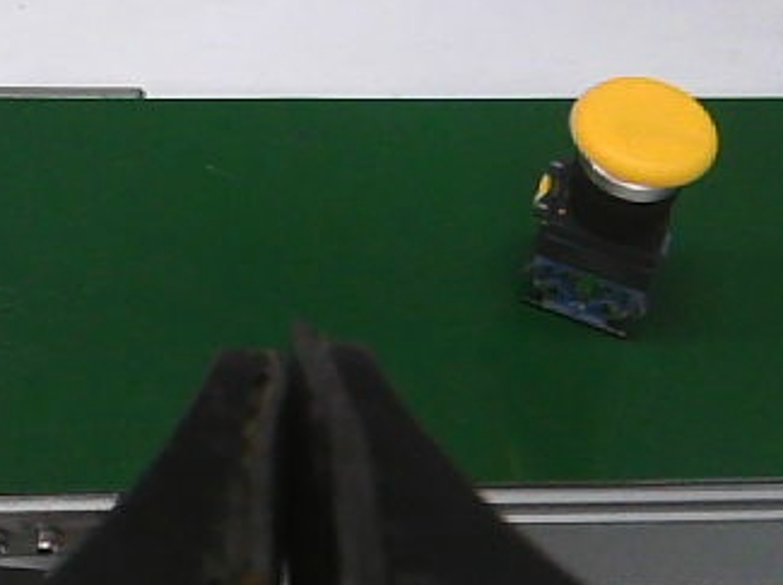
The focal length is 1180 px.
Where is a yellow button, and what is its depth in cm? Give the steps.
Position in the image: (642, 128)
Edge pixels: (572, 132), (714, 132)
Apparent size = 714 − 572 = 142 px
Real size ≈ 3.9 cm
Depth = focal length × real size / apparent size = 1180 × 3.9 / 142 = 32.4 cm
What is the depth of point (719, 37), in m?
0.557
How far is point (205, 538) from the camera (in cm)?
8.0
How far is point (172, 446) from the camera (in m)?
0.095
